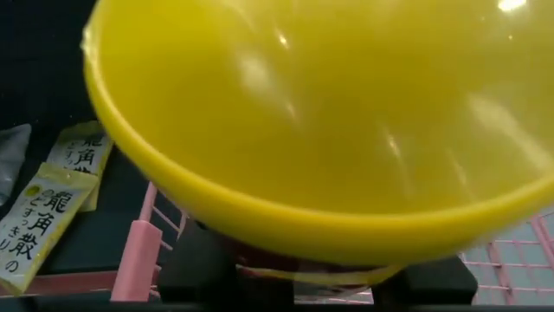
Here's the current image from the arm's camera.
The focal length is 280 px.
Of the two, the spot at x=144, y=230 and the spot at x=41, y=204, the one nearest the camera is the spot at x=144, y=230.
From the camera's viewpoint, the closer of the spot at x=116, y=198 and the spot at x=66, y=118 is the spot at x=116, y=198.
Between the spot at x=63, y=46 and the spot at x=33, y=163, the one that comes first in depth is the spot at x=63, y=46.
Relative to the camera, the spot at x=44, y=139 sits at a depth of 58.8 centimetres.
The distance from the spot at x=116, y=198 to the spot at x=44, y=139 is 25.2 centimetres.
